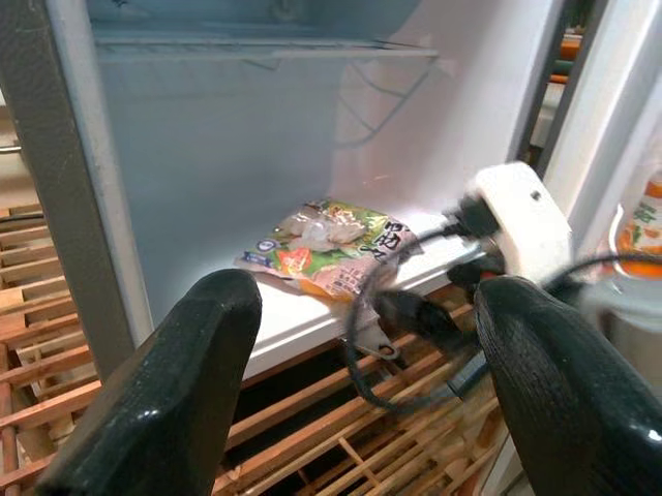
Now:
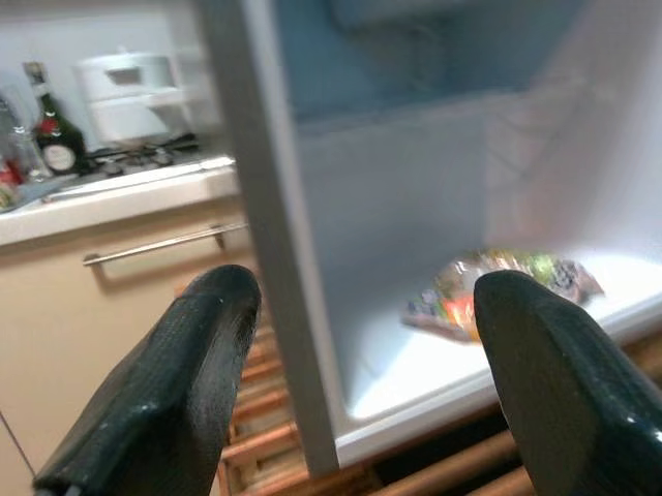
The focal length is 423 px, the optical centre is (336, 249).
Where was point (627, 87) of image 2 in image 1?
[465, 63]
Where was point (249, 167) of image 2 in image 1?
[26, 76]
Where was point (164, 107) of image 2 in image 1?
out of view
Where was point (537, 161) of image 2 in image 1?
[384, 121]
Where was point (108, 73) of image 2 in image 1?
out of view
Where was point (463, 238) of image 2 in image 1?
[309, 188]
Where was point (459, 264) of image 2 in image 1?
[301, 217]
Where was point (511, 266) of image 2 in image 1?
[347, 221]
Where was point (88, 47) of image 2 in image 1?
out of view
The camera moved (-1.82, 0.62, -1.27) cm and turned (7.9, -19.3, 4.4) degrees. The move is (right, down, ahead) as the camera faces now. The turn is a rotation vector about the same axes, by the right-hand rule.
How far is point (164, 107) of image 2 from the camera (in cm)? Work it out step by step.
Same point in image 1: out of view, so can't triangulate
Estimated depth ≈ 81.8 cm
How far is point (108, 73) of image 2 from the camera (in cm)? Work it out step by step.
Same point in image 1: out of view, so can't triangulate
Estimated depth ≈ 77.7 cm
